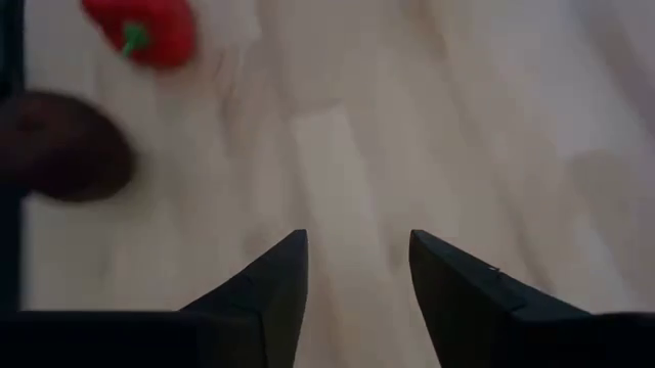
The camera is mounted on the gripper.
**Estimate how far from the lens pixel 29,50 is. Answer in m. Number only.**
0.275

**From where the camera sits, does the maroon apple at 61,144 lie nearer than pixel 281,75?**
Yes

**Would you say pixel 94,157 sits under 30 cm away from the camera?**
Yes

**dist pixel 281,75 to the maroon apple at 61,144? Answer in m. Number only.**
0.150

